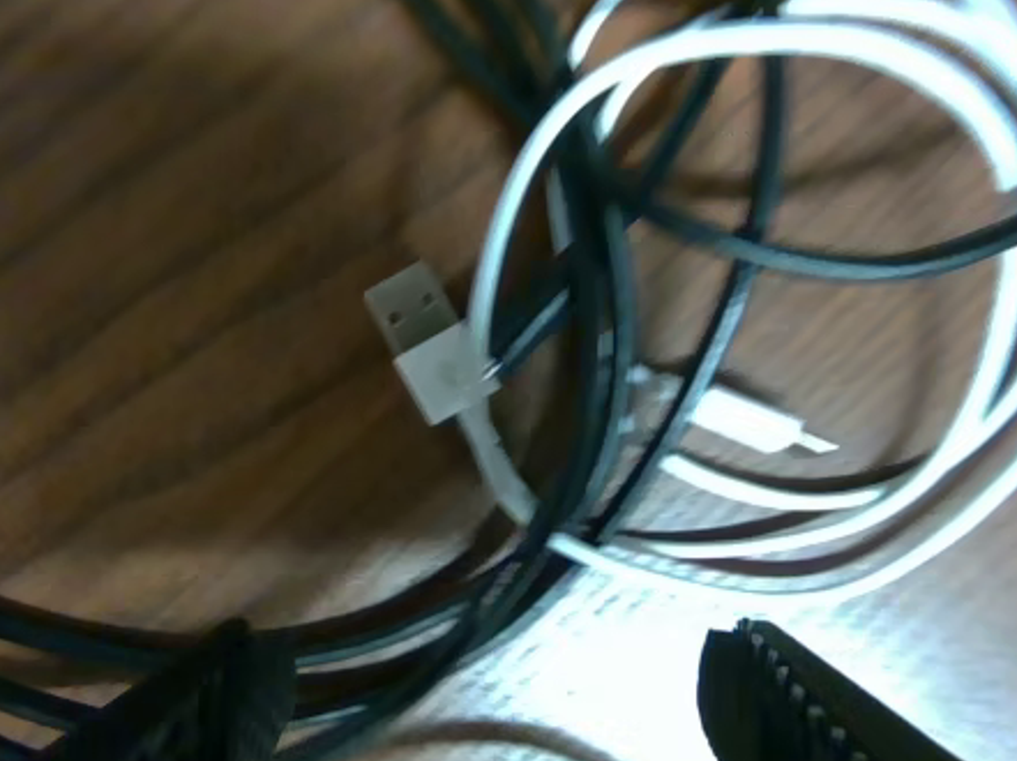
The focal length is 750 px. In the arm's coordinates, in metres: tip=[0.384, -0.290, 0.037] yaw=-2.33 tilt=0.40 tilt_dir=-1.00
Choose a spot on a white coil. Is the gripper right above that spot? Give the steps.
White coil: at (1008, 314)
Where the gripper would land: (470, 567)
Gap right in the image ≈ 0.104 m
Gap up in the image ≈ 0.048 m
Image right, in the arm's axes = (cos(yaw), sin(yaw)) = (cos(-2.33), sin(-2.33)) = (-0.688, -0.725)
Image up, in the arm's axes = (-sin(yaw), cos(yaw)) = (0.725, -0.688)
Move = gap right · image right + gap up · image up = 0.104 · (-0.688, -0.725) + 0.048 · (0.725, -0.688) = (-0.037, -0.108) m
Goal = tip + move = (0.384, -0.290) + (-0.037, -0.108) = (0.347, -0.398) m
Length of the move = √((-0.037)² + (-0.108)²) = 0.114 m
Lined up (within 0.02 m)? 0.114 ≥ 0.02, so no
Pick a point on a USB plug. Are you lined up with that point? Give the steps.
USB plug: at (423, 342)
Where the gripper would land: (470, 567)
Gap right in the image ≈ -0.009 m
Gap up in the image ≈ 0.041 m
Image right, in the arm's axes = (cos(yaw), sin(yaw)) = (cos(-2.33), sin(-2.33)) = (-0.688, -0.725)
Image up, in the arm's axes = (-sin(yaw), cos(yaw)) = (0.725, -0.688)
Move = gap right · image right + gap up · image up = -0.009 · (-0.688, -0.725) + 0.041 · (0.725, -0.688) = (0.036, -0.022) m
Goal = tip + move = (0.384, -0.290) + (0.036, -0.022) = (0.420, -0.312) m
Length of the move = √(0.036² + (-0.022)²) = 0.042 m
Lined up (within 0.02 m)? 0.042 ≥ 0.02, so no
